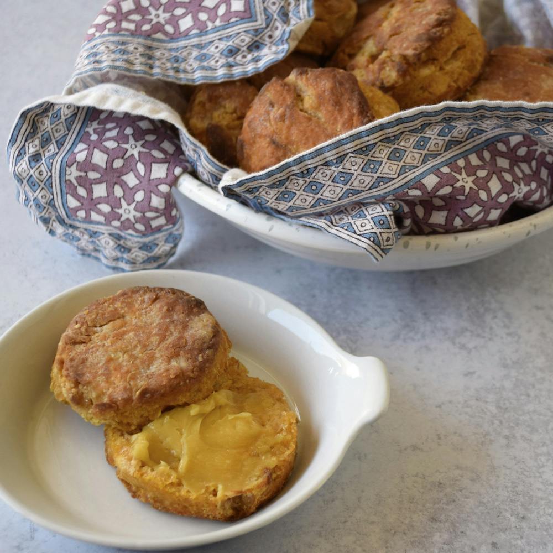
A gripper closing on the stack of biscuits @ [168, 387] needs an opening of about 6 cm.
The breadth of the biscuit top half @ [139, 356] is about 7 cm.
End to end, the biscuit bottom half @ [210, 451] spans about 7 cm.
